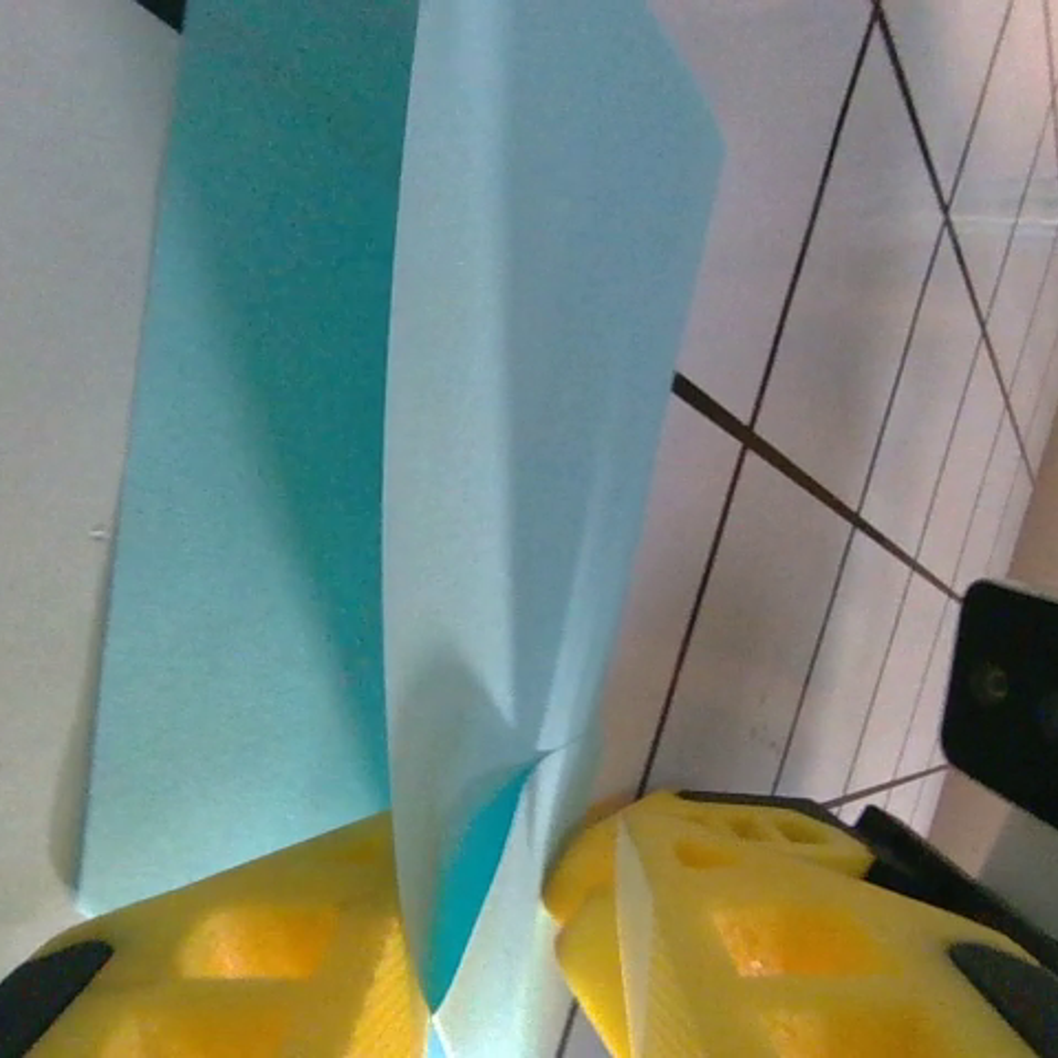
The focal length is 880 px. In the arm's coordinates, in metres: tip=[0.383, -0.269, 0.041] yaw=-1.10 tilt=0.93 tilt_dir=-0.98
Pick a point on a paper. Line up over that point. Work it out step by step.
Paper: pixel (516, 397)
Spot straight below the gripper: (330, 750)
Offset right in the image ≈ 0.035 m
Offset up in the image ≈ 0.040 m
Image right, in the arm's axes = (cos(yaw), sin(yaw)) = (cos(-1.10), sin(-1.10)) = (0.454, -0.891)
Image up, in the arm's axes = (-sin(yaw), cos(yaw)) = (0.891, 0.454)
Move = offset right * image right + offset up * image up = 0.035 * (0.454, -0.891) + 0.040 * (0.891, 0.454) = (0.052, -0.013) m
New position = tip + move = (0.383, -0.269) + (0.052, -0.013) = (0.435, -0.282) m
Distance to move = sqrt(0.052^2 + (-0.013)^2) = 0.054 m
Lined up before the move (within 0.02 m)? 0.054 >= 0.02, so no
